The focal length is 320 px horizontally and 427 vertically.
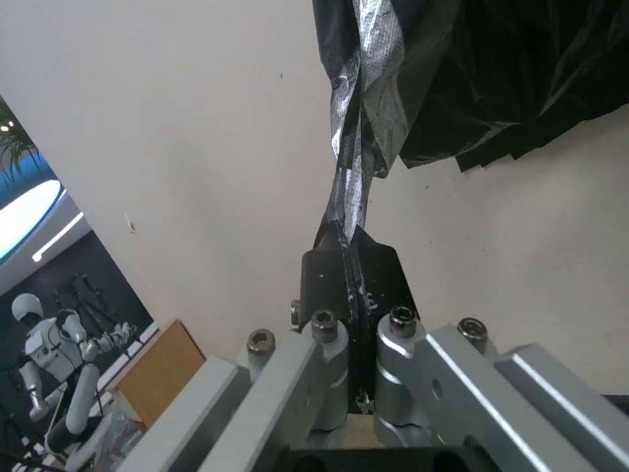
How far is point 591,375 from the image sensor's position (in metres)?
0.49

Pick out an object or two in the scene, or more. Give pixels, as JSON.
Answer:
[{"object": "twisted trash bag", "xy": [354, 164]}]

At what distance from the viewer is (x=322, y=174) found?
1.813 ft
